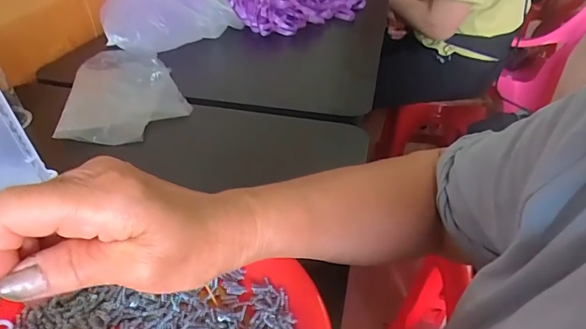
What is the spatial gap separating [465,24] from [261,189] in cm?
107.2

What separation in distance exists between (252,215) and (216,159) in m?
0.393

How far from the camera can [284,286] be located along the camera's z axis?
298 mm

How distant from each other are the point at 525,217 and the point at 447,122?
1130 millimetres

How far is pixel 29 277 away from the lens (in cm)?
19.4

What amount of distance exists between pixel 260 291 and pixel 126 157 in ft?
1.279

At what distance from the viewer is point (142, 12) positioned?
645 millimetres

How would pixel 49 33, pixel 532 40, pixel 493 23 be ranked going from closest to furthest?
pixel 49 33 → pixel 493 23 → pixel 532 40

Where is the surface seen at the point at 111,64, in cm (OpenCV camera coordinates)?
(-26.2, -14.4, 60.4)

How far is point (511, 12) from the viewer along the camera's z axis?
3.908 feet

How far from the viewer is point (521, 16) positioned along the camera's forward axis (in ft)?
3.982

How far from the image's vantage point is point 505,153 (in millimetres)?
280

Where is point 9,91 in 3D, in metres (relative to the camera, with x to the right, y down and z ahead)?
(-0.328, -0.084, 0.484)

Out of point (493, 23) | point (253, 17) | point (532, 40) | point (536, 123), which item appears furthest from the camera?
point (532, 40)

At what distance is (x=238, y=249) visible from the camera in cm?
23.3

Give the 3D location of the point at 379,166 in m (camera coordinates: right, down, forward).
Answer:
(0.075, 0.002, 0.365)

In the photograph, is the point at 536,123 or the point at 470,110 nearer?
the point at 536,123

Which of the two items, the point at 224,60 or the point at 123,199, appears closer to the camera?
the point at 123,199

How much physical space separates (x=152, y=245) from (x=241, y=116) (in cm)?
37.2

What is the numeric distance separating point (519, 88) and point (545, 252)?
175.4 centimetres

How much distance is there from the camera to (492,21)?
3.855ft

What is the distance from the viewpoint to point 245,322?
28.9cm

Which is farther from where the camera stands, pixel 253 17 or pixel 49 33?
pixel 253 17
